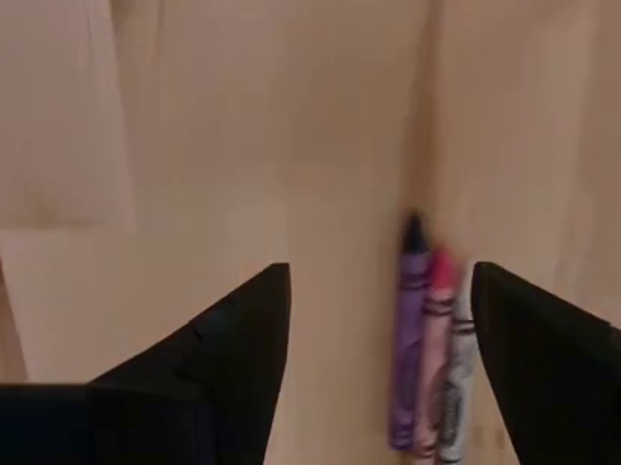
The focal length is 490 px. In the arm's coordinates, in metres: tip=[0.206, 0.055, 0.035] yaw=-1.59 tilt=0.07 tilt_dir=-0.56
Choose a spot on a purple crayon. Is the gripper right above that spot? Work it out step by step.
Purple crayon: pixel (414, 267)
Going straight down, the gripper lands at: (368, 211)
Offset right in the image ~ 0.015 m
Offset up in the image ~ -0.019 m
Image right, in the arm's axes = (cos(yaw), sin(yaw)) = (cos(-1.59), sin(-1.59)) = (-0.019, -1.000)
Image up, in the arm's axes = (-sin(yaw), cos(yaw)) = (1.000, -0.019)
Move = offset right * image right + offset up * image up = 0.015 * (-0.019, -1.000) + (-0.019) * (1.000, -0.019) = (-0.019, -0.015) m
New position = tip + move = (0.206, 0.055) + (-0.019, -0.015) = (0.187, 0.040) m
Length of the move = sqrt((-0.019)**2 + (-0.015)**2) = 0.024 m
Lined up (within 0.02 m)? 0.024 >= 0.02, so no
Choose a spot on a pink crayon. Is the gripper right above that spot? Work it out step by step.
Pink crayon: pixel (437, 307)
Going straight down, the gripper lands at: (368, 211)
Offset right in the image ~ 0.025 m
Offset up in the image ~ -0.034 m
Image right, in the arm's axes = (cos(yaw), sin(yaw)) = (cos(-1.59), sin(-1.59)) = (-0.019, -1.000)
Image up, in the arm's axes = (-sin(yaw), cos(yaw)) = (1.000, -0.019)
Move = offset right * image right + offset up * image up = 0.025 * (-0.019, -1.000) + (-0.034) * (1.000, -0.019) = (-0.034, -0.024) m
New position = tip + move = (0.206, 0.055) + (-0.034, -0.024) = (0.172, 0.031) m
Length of the move = sqrt((-0.034)**2 + (-0.024)**2) = 0.042 m
Lined up (within 0.02 m)? 0.042 >= 0.02, so no
